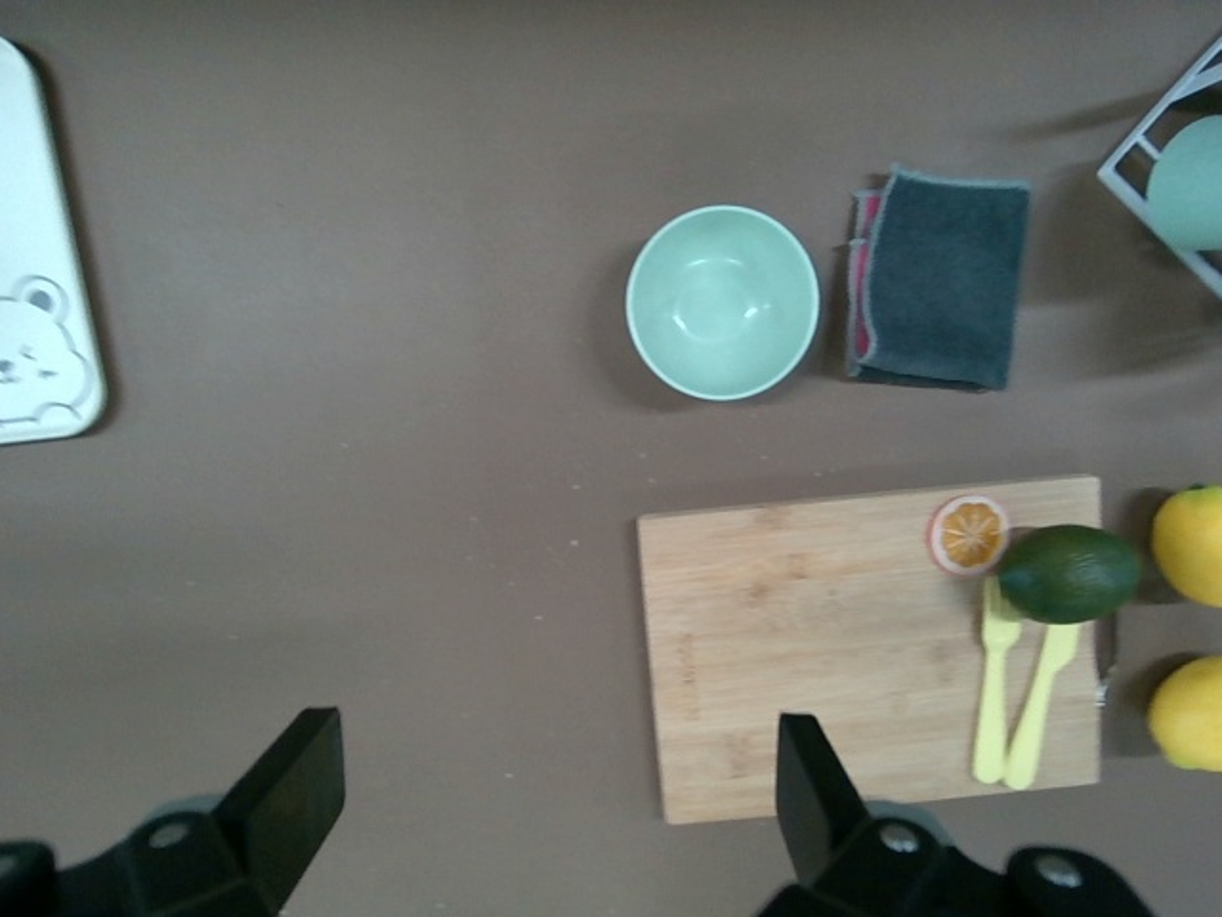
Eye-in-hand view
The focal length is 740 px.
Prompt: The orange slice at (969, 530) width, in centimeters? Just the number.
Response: 5.6

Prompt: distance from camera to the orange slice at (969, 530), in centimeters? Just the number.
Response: 52.2

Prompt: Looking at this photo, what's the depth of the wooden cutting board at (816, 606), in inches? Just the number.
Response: 21.0

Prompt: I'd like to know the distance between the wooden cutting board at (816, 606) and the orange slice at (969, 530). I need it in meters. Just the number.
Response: 0.120

